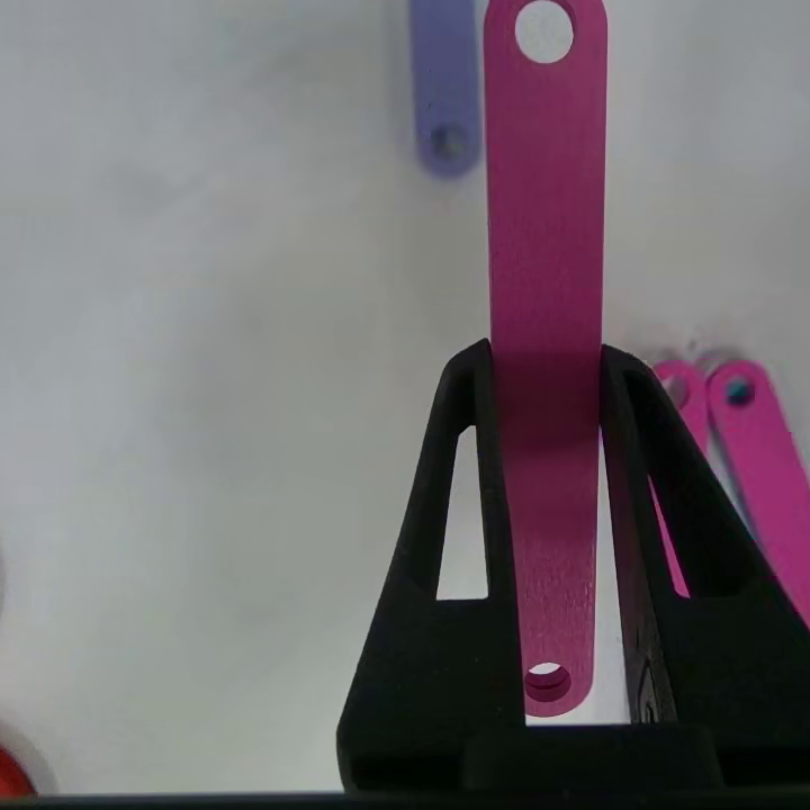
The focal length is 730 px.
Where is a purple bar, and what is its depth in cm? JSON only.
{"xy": [443, 90], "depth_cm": 19.7}
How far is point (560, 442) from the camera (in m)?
0.125
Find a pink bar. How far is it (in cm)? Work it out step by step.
Location: (545, 225)
Edges: (492, 358), (600, 358)
Size in the image = 600 - 492 = 108 px
Actual size ≈ 1.8 cm
Distance = focal length · actual size / size in the image = 730 · 1.8 / 108 = 12.2 cm
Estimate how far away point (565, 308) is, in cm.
11.8
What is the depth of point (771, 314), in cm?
21.7
